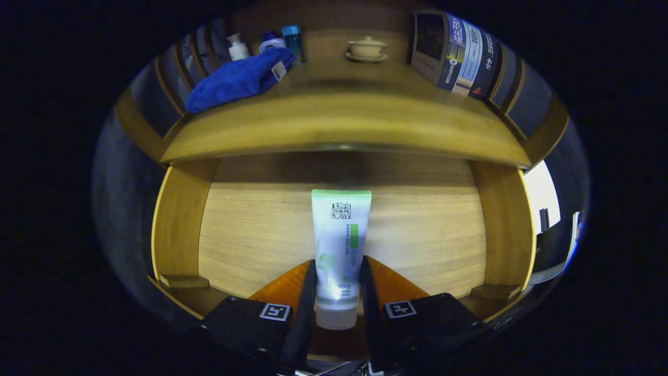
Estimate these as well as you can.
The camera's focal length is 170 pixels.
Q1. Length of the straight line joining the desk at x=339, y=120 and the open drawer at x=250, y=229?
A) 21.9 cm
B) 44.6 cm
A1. A

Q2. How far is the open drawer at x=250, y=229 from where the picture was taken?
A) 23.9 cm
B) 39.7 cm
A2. A

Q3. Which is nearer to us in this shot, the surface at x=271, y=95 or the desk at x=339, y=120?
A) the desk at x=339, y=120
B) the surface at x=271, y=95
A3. A

